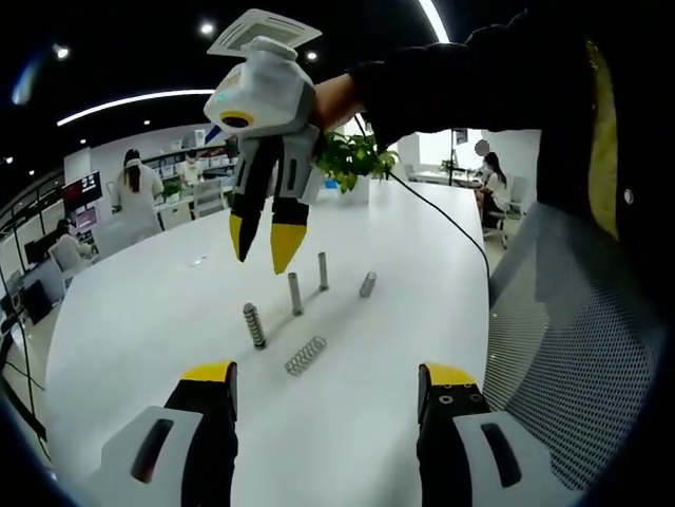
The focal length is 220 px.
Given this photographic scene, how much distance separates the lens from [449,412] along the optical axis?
0.06 m

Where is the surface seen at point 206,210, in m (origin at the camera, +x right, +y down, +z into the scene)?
(-1.701, -0.679, 2.594)

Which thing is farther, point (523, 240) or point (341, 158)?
point (341, 158)

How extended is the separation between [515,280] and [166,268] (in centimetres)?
74.0

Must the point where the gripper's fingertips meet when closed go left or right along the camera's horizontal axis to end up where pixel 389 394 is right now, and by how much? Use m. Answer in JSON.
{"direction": "right", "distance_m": 0.048}

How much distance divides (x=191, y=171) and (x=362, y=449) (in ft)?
15.49

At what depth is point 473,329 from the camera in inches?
9.22

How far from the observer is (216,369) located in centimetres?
9.2

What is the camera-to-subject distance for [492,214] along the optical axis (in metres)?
2.36

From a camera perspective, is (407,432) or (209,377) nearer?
(209,377)

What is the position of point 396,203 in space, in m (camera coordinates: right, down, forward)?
(0.277, -0.257, 0.937)

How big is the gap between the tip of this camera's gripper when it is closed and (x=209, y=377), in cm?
7.0

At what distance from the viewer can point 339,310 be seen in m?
0.30

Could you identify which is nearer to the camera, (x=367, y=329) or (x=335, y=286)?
(x=367, y=329)

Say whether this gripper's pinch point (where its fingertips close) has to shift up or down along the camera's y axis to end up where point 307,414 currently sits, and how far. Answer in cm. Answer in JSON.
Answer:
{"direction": "down", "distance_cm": 7.4}

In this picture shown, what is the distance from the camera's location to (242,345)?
23.7cm

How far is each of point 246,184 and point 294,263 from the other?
25.3cm

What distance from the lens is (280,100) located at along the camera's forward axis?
0.12 m

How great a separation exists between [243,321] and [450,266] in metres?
0.37

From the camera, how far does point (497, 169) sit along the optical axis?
79.60 inches

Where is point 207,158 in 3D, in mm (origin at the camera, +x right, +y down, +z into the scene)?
(-2943, -2393, 4223)

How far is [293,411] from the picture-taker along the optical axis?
0.16m

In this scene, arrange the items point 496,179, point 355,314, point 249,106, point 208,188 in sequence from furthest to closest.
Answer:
point 208,188 → point 496,179 → point 355,314 → point 249,106

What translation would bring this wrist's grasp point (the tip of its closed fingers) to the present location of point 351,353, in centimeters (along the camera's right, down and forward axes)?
(1.6, 4.0, 11.0)

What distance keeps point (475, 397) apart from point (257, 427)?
0.558 ft

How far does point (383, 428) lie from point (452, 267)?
1.065 feet

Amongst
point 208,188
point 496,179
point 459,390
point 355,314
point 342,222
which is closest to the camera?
point 459,390
